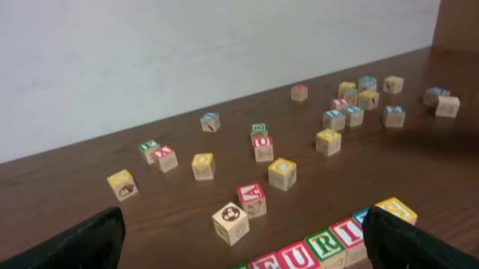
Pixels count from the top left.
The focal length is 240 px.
So the gripper opens to 90 mm. Is the yellow-faced cube at pixel (203, 167) narrow enough for it?
Answer:
yes
To bring the red-faced cube at pixel (346, 229) over to the yellow-faced cube at pixel (203, 167), does the robot need to move it down or up in the image?
Answer:
up
Against the yellow-faced cube at pixel (203, 167), is the red-faced cube at pixel (346, 229) positioned right or left in this shot?
Answer:
right
Is the yellow-faced cube at pixel (203, 167) closer to the camera than the red-faced cube at pixel (346, 229)? Answer closer if so, farther if not.
Answer:
farther
